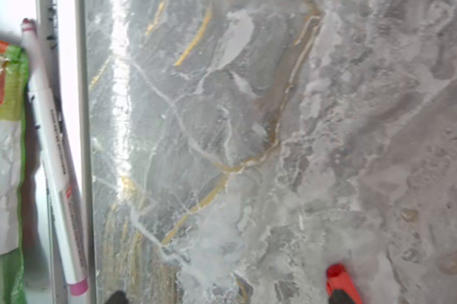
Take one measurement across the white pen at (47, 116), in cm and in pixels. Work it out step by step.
True size ≈ 13.0 cm
Opposite edges: (28, 19), (82, 294)
Size in pixels = √((82 - 28)² + (294 - 19)²) = 280 px
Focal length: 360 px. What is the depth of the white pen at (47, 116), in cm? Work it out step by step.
Depth = focal length × true size / size in pixels = 360 × 13.0 / 280 = 16.7 cm
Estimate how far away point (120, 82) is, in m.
0.17
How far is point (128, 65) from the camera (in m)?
0.17
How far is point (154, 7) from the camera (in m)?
0.17
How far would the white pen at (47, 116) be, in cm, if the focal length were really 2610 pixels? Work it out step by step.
Depth = focal length × true size / size in pixels = 2610 × 13.0 / 280 = 121.2 cm
